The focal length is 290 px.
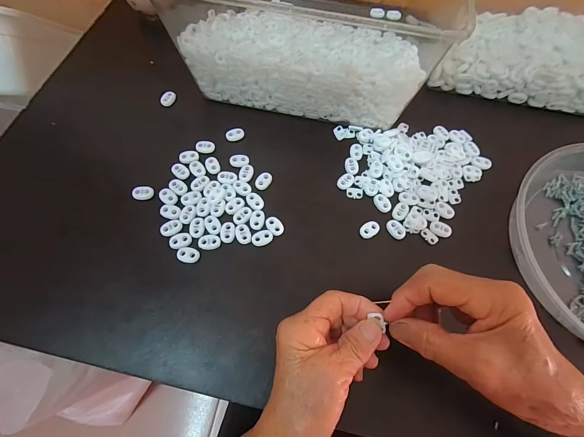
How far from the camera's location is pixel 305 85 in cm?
32.0

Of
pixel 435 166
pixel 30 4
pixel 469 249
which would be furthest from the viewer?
pixel 30 4

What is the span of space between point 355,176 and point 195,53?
0.23 metres

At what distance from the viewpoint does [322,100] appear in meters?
0.34

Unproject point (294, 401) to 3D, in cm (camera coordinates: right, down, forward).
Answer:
(0.2, 11.5, 18.1)

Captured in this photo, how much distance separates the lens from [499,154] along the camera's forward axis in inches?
14.31

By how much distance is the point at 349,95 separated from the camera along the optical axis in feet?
1.06

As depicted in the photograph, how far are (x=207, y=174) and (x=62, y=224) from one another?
163mm

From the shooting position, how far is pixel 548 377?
15.9 cm

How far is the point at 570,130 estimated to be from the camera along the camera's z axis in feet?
1.28

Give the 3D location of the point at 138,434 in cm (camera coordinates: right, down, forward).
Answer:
(-87.0, 122.8, 164.3)

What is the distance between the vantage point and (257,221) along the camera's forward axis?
31.4 cm

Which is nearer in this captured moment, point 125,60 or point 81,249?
point 81,249

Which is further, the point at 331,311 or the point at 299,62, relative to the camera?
the point at 299,62

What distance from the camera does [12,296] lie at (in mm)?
293

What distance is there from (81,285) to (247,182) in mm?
199

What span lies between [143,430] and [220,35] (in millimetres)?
2056

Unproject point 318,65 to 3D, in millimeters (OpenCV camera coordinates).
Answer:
(28, -161, 304)

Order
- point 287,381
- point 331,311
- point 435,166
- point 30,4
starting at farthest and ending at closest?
point 30,4 > point 435,166 > point 331,311 > point 287,381

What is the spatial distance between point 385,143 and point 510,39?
23.8 centimetres

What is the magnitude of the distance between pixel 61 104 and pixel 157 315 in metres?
0.31

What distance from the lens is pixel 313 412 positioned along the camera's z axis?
7.04 inches

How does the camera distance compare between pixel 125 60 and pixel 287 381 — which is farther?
pixel 125 60
